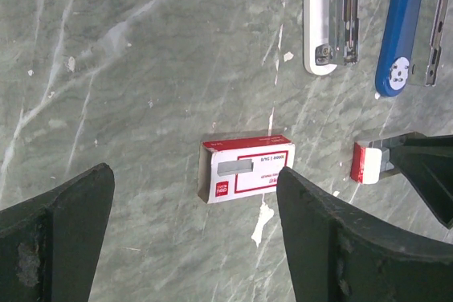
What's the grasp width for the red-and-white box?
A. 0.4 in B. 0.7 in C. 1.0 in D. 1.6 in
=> D
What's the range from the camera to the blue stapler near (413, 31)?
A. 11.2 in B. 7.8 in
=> A
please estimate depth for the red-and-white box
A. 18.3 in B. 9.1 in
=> B
